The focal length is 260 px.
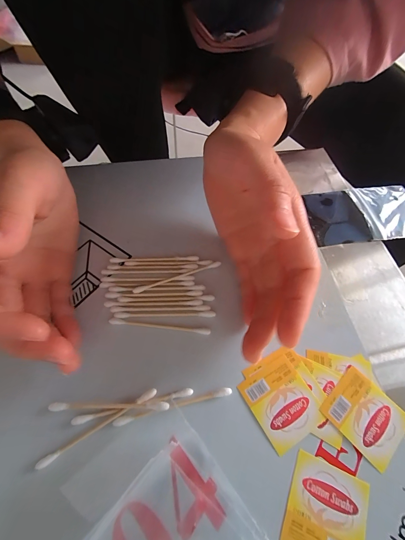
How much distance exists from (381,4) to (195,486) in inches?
14.56

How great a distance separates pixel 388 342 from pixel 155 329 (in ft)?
0.541

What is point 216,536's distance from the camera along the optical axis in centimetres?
12.8

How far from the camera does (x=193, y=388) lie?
161mm

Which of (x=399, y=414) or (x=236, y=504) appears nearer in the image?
(x=236, y=504)

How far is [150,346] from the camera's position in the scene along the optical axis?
17.7 cm

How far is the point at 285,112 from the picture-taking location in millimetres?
204

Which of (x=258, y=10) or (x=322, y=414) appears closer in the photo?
(x=322, y=414)

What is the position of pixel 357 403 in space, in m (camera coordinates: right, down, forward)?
(0.098, 0.084, 0.161)

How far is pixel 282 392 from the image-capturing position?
0.162 metres

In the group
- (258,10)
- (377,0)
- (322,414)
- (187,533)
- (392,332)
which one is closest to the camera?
(187,533)

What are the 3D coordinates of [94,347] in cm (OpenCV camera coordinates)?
(-7.2, 5.2, 17.1)

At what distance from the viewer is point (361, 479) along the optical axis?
14.2cm

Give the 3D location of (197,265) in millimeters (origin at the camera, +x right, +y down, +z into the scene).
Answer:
(-4, -4, 207)

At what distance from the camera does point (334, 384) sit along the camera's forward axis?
6.52 inches

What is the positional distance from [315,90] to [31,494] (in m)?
0.356

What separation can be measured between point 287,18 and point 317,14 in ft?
0.100

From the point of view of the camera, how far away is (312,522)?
132mm

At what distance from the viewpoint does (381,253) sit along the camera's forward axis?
0.723 feet

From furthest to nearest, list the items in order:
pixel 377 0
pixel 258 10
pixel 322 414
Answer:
1. pixel 258 10
2. pixel 377 0
3. pixel 322 414

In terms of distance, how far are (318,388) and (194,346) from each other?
0.277 ft

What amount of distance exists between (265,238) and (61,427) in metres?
0.167

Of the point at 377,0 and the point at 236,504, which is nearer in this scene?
the point at 236,504
